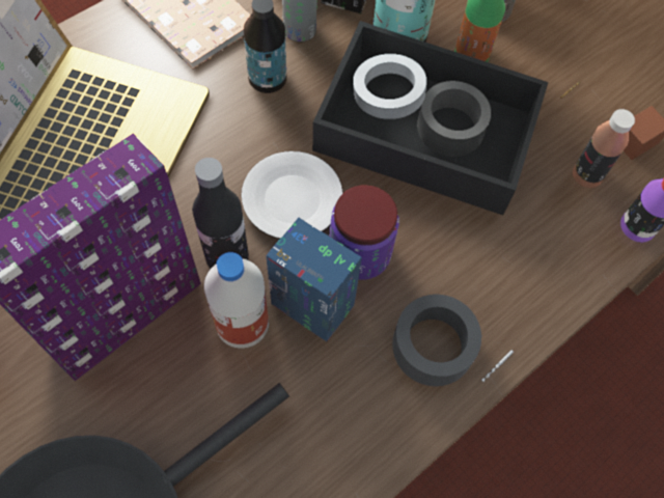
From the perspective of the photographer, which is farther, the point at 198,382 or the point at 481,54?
the point at 481,54

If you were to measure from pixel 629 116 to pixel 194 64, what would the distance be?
65.4cm

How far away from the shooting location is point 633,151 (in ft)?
3.809

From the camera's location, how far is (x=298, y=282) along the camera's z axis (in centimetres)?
91.8

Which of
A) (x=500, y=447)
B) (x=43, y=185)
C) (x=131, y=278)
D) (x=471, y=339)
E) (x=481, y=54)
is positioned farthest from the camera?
(x=500, y=447)

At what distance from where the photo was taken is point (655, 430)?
69.24 inches

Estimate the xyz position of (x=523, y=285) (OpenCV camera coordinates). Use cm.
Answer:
(27.0, 5.2, 107.8)

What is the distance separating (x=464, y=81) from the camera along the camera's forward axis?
1196 millimetres

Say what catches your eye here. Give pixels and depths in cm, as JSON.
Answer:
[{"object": "box", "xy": [645, 132], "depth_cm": 114.2}]

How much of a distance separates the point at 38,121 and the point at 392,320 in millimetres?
592

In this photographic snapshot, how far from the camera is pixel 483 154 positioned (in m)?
1.167

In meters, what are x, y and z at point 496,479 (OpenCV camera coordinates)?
(0.366, 0.514, 1.701)

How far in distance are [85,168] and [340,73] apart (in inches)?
18.54

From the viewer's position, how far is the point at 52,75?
1187 millimetres

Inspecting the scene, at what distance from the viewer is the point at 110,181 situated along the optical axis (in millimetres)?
776

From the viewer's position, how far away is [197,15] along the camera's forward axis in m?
1.244

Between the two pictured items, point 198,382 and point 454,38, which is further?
point 454,38

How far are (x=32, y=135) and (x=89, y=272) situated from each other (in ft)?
1.318
